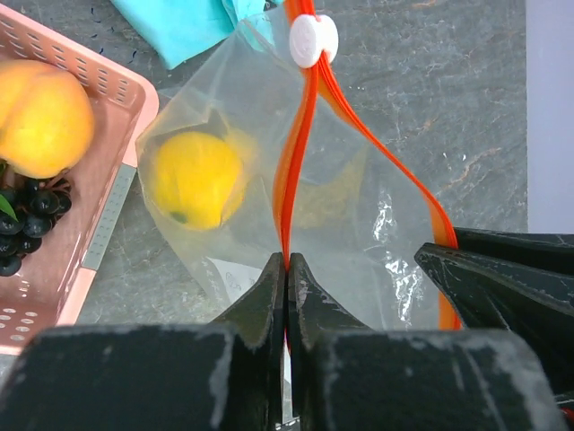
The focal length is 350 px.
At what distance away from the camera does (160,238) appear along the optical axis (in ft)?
1.13

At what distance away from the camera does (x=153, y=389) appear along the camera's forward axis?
0.099 feet

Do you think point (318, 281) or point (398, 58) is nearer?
point (318, 281)

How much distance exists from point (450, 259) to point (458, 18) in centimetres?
53.6

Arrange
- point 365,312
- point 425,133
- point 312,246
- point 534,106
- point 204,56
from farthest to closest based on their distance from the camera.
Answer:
1. point 534,106
2. point 425,133
3. point 365,312
4. point 312,246
5. point 204,56

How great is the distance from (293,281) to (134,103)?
10.05 inches

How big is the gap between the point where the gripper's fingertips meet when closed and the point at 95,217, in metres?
0.21

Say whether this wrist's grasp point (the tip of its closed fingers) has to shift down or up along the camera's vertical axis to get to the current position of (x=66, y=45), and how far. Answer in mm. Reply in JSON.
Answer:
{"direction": "up", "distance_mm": 133}

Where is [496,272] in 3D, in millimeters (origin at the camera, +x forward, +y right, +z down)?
(145, 85, 24)

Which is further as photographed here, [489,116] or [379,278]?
[489,116]

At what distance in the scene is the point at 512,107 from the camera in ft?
2.03

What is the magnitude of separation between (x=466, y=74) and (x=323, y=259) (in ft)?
1.28

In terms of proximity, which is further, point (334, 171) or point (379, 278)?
point (379, 278)

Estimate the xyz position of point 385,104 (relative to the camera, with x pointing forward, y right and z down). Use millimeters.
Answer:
(476, 126, -150)

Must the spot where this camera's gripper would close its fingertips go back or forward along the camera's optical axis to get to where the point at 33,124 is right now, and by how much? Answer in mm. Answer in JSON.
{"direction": "forward", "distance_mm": 79}

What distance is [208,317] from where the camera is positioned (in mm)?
371

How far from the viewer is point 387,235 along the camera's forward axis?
48.1 centimetres

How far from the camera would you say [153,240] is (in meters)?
0.34

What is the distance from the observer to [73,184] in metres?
0.31

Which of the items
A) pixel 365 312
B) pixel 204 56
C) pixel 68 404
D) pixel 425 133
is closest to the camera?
pixel 68 404

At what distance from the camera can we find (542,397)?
0.099ft

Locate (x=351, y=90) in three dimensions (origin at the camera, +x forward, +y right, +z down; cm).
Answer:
(44.8, 7.5, -16.0)

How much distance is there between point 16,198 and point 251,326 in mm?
259

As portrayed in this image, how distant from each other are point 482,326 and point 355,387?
161 mm

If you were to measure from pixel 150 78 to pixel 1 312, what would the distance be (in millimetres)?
233

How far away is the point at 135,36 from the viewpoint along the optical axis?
32.7cm

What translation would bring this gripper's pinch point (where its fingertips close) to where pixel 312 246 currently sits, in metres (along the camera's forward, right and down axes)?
(0.275, 0.026, 0.019)
